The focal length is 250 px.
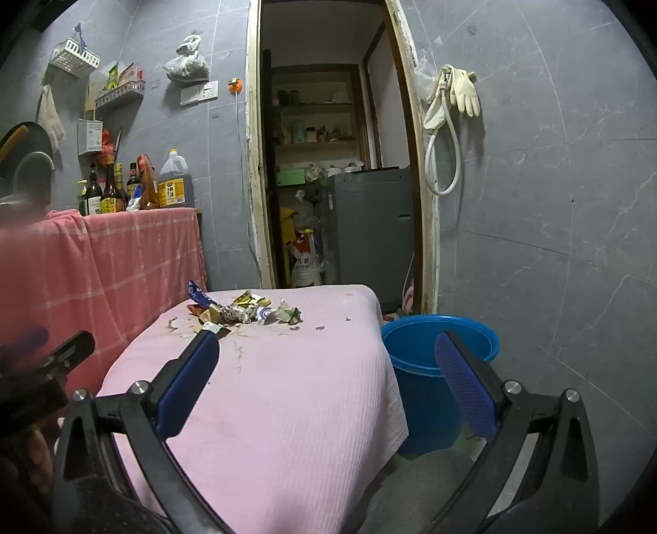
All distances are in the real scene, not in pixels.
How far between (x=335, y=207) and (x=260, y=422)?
1.199m

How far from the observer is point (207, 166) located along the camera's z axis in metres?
0.859

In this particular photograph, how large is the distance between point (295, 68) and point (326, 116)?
58.6cm

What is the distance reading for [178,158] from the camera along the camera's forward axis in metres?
0.790

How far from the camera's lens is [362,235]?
4.452 feet

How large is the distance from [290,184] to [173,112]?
125.2 centimetres

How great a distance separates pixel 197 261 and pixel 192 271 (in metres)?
0.054

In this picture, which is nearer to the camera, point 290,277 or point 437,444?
point 437,444

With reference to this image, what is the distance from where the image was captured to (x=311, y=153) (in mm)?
2132

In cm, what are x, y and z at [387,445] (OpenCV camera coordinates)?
(9.6, 27.9, 29.8)

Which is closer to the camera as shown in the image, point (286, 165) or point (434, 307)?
point (434, 307)

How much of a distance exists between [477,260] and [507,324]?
291mm

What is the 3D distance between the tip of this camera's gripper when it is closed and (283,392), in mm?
173

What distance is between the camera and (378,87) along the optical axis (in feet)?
5.498

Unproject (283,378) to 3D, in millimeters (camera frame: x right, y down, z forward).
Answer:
(-48, 140, 276)

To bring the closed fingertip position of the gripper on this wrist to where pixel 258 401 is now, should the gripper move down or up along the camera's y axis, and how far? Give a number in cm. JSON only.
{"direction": "down", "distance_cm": 11.6}

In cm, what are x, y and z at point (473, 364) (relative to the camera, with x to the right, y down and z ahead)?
(5.5, 3.8, 7.5)

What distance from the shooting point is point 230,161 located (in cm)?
86.9

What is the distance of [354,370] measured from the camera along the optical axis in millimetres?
287

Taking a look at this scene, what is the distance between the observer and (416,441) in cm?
42.1

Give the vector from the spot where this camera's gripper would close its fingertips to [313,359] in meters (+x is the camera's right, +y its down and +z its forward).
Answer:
(-0.016, 0.090, 0.180)

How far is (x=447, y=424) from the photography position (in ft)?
1.292

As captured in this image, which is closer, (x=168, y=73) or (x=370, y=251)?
(x=168, y=73)

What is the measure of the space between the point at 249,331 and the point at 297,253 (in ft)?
5.003

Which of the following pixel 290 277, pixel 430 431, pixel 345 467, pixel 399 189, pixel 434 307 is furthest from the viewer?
pixel 290 277

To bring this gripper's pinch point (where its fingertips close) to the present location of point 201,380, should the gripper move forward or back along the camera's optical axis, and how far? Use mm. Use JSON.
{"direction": "back", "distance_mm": 43}

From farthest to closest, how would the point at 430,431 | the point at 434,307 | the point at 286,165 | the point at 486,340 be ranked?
the point at 286,165 > the point at 434,307 > the point at 486,340 > the point at 430,431
